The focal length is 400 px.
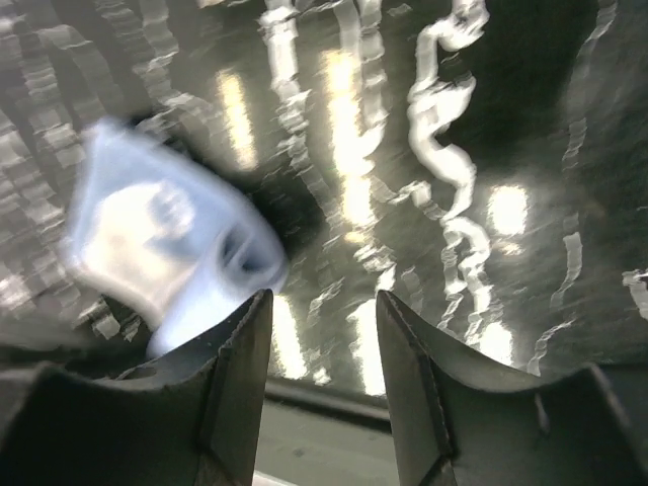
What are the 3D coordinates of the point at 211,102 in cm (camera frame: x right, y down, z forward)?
(-6.6, -8.2, 22.3)

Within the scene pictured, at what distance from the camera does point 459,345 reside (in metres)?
0.092

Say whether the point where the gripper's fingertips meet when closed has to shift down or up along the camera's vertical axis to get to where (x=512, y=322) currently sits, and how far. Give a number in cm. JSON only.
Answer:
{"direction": "down", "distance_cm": 2.2}

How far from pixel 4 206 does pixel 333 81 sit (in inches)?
13.73

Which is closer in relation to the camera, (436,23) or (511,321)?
(436,23)

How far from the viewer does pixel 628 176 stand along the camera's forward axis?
0.163 meters

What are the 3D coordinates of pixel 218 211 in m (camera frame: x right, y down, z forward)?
(-0.066, -0.022, 0.238)

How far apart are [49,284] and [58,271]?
0.034 meters

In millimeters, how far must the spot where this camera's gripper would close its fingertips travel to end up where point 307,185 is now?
94

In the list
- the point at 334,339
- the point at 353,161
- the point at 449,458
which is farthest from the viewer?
the point at 334,339

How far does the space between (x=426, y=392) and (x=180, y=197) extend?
0.686ft

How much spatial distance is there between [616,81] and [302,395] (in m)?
0.290

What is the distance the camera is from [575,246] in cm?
18.5

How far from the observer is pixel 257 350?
11.9cm

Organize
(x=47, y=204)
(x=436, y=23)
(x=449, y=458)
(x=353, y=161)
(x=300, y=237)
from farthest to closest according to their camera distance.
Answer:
1. (x=47, y=204)
2. (x=300, y=237)
3. (x=353, y=161)
4. (x=436, y=23)
5. (x=449, y=458)

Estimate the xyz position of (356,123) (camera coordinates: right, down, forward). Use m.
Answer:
(0.014, -0.062, 0.196)

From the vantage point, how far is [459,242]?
0.207 metres

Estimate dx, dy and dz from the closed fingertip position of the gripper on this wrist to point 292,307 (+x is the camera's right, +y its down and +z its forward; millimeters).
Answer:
(-24, 23, 130)

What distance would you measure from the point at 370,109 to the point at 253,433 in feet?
0.487

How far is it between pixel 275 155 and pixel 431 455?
182 mm

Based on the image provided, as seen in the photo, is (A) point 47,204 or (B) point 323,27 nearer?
(B) point 323,27

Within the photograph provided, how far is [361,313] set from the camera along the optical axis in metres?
0.257

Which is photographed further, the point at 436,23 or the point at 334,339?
the point at 334,339

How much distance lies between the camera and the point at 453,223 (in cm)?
20.3

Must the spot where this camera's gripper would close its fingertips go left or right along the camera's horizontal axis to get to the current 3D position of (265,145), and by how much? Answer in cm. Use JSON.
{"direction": "left", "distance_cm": 3.3}

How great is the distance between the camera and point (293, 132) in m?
0.212

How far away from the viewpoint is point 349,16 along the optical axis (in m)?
0.174
